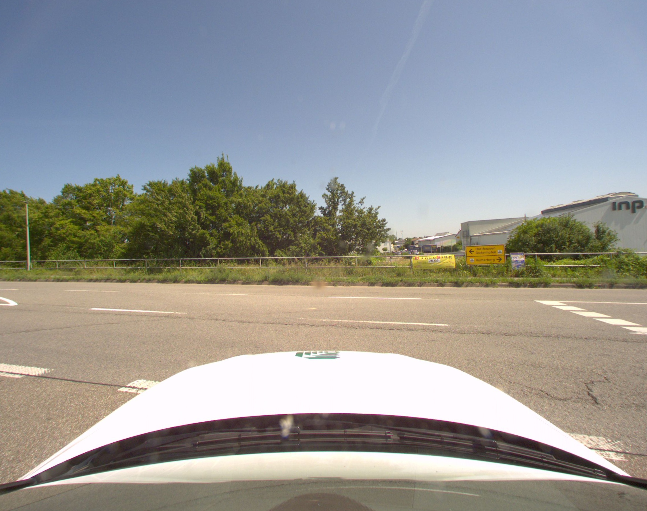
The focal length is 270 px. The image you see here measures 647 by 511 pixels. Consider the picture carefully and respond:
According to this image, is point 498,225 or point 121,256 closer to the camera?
point 121,256

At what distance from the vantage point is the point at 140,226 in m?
20.5

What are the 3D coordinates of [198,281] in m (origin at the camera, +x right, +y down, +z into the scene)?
(-6.79, 1.36, 14.51)

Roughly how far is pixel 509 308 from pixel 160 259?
20117mm

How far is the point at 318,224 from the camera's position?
1882 cm

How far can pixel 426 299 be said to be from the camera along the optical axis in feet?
27.3

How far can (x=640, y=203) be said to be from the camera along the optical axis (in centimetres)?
3973

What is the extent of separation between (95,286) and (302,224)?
1274 centimetres

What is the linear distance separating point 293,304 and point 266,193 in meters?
14.9

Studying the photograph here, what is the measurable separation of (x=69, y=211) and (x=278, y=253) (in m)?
21.7

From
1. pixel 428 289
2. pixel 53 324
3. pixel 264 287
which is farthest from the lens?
pixel 264 287

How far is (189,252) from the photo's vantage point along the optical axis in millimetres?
22497

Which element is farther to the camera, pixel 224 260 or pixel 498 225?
pixel 498 225

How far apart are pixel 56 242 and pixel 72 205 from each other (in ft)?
12.8

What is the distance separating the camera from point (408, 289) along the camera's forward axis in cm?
1110

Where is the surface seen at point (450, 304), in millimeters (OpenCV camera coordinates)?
(3457, 1320, 7589)

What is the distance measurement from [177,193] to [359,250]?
13.6 m

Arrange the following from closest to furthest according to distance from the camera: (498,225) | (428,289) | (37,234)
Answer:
(428,289) < (37,234) < (498,225)

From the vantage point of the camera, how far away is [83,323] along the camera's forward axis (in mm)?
5851

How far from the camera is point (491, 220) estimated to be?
198 ft

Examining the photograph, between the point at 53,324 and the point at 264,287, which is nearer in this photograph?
the point at 53,324

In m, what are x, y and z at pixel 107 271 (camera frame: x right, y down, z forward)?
(-16.16, 1.20, 19.78)

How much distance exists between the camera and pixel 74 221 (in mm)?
23673
